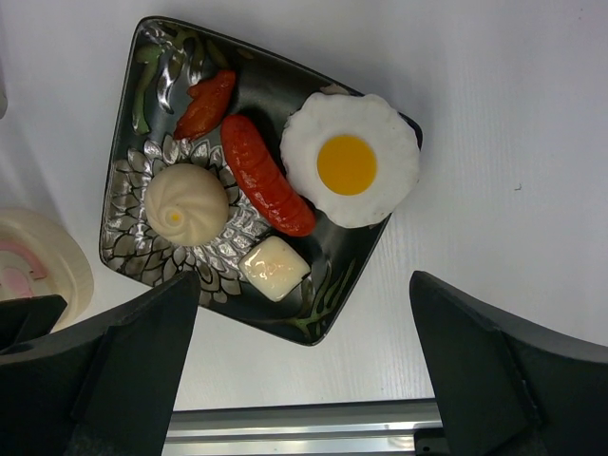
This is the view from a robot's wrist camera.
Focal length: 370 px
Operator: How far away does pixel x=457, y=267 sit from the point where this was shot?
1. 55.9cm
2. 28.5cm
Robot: 2. 28.5cm
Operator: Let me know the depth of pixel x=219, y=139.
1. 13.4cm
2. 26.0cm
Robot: 2. 26.0cm
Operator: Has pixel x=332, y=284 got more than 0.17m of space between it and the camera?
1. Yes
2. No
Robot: 1. Yes
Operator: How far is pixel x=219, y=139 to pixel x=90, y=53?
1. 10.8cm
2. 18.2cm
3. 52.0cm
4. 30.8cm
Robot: 1. 10.8cm
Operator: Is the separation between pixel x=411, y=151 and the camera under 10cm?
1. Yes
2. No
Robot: 2. No
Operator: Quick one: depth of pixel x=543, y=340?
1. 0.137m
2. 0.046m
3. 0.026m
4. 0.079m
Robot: 4. 0.079m
